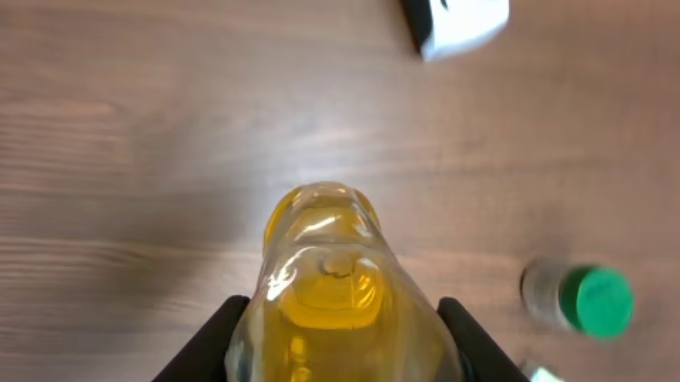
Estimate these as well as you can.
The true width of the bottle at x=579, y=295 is 6.4 cm.
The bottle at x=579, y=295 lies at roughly 43.1 cm from the camera.
